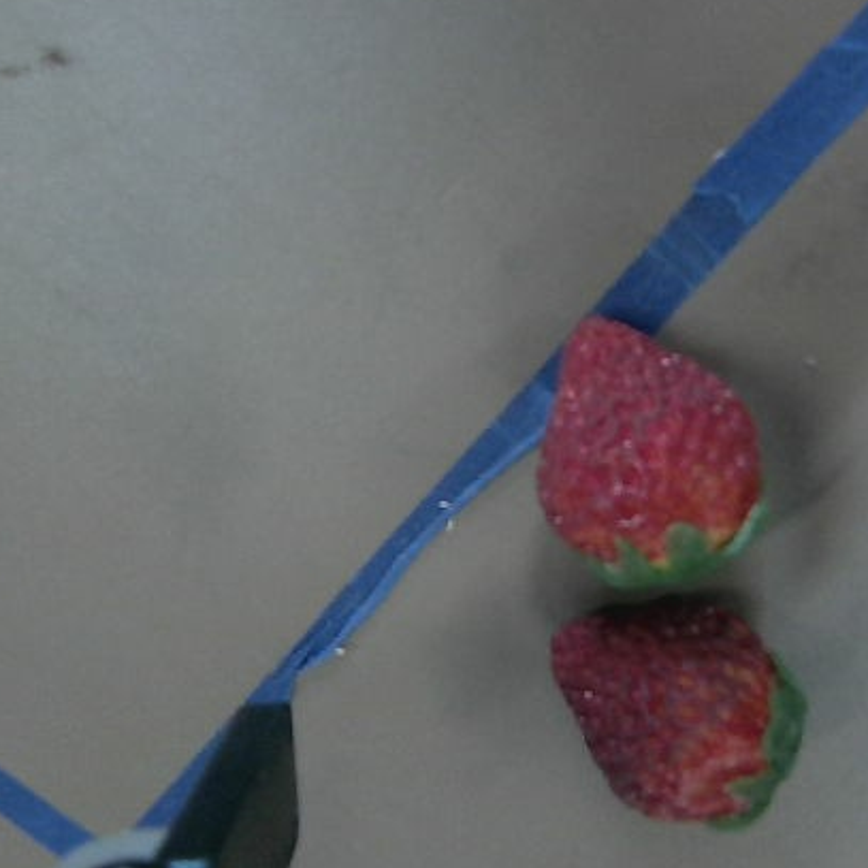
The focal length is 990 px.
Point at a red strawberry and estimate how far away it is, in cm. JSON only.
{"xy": [689, 713], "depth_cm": 14.1}
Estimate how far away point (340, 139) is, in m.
0.148
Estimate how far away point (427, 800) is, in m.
0.180
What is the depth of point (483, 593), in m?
0.167
